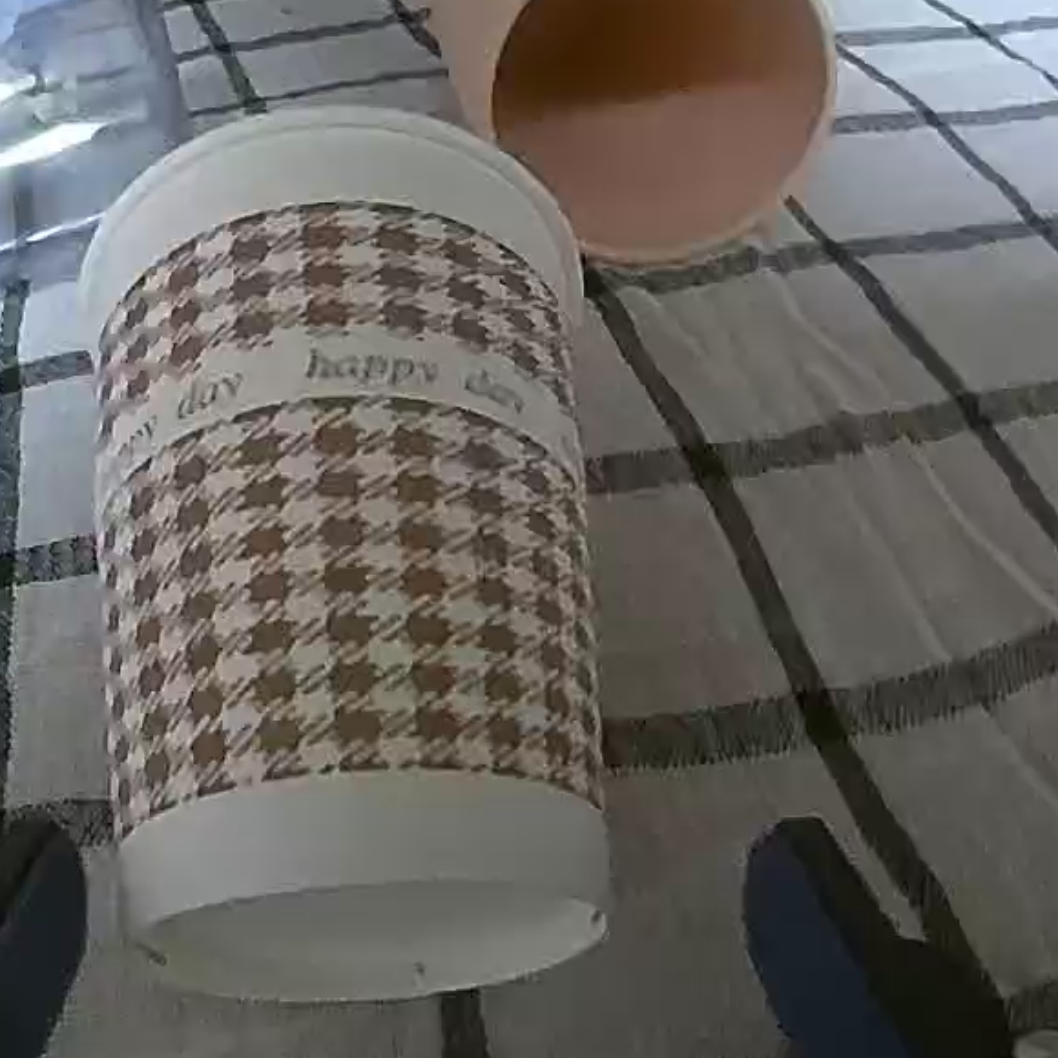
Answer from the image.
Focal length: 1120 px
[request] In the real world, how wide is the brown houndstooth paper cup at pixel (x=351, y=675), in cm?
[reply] It measures about 5.2 centimetres.
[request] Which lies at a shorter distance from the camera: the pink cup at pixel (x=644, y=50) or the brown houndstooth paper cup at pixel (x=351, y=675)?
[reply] That's the brown houndstooth paper cup.
